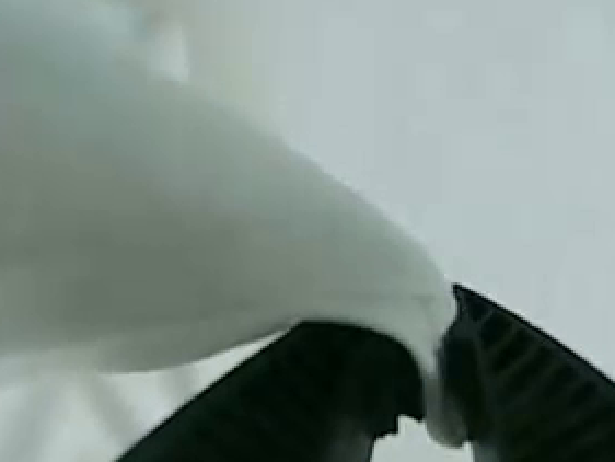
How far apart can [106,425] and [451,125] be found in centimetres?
12.0

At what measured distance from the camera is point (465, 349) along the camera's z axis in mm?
125

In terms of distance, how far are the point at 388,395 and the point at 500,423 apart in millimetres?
21

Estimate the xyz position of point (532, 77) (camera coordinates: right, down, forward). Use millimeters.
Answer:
(66, -45, 285)

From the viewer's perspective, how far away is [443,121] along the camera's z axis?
281 mm

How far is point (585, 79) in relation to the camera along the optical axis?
28.7cm

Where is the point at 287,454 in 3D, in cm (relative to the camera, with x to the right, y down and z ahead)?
(-0.2, 2.2, 10.3)

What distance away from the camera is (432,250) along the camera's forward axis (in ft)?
0.925

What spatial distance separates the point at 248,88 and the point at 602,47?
0.350ft

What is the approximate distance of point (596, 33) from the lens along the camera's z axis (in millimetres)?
288

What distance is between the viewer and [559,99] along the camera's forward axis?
28.6cm

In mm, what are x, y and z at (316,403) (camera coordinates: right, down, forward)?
(1, 19, 112)

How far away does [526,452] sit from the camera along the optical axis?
10.0 centimetres

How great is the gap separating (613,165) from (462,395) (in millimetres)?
185

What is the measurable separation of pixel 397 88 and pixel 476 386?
17.3 centimetres

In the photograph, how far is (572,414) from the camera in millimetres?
105

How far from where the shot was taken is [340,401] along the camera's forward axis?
0.369 feet
